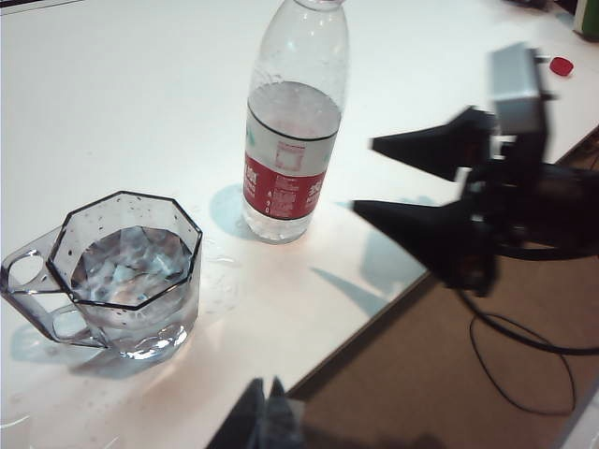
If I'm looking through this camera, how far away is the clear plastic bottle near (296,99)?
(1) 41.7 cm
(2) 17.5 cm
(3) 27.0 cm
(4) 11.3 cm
(3) 27.0 cm
